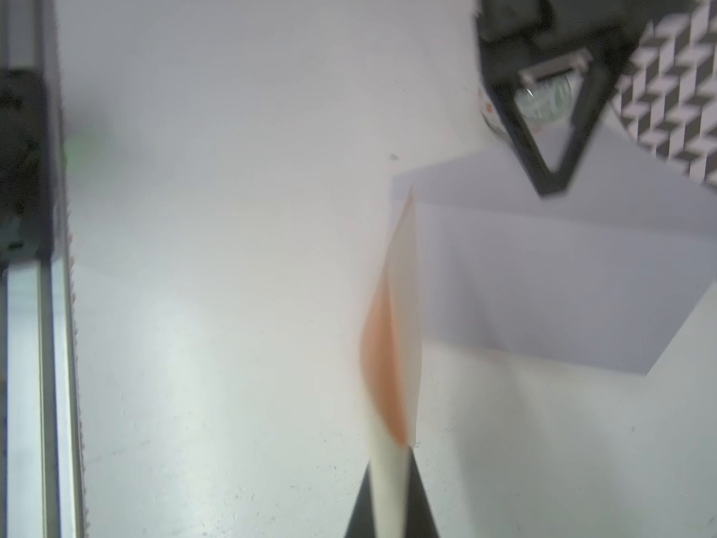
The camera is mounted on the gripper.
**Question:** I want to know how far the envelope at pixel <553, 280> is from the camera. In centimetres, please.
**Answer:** About 35.3 cm.

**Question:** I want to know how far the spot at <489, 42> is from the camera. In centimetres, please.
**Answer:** About 15.4 cm.

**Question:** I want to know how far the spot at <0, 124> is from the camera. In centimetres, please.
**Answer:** About 27.6 cm.

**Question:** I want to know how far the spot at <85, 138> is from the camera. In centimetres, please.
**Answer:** About 30.9 cm.

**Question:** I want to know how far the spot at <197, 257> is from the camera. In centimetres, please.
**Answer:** About 28.9 cm.

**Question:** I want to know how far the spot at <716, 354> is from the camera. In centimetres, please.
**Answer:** About 36.6 cm.

